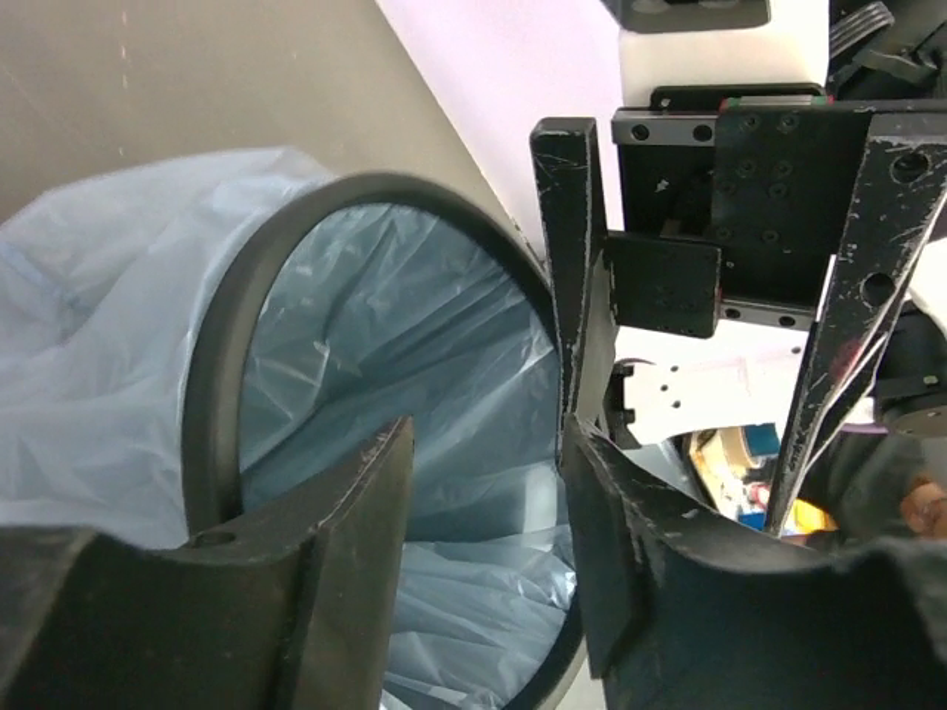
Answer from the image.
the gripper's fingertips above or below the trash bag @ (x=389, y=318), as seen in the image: Below.
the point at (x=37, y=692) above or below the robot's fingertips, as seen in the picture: Below.
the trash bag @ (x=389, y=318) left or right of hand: Left.
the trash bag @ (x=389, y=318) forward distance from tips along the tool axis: 9.6 cm.
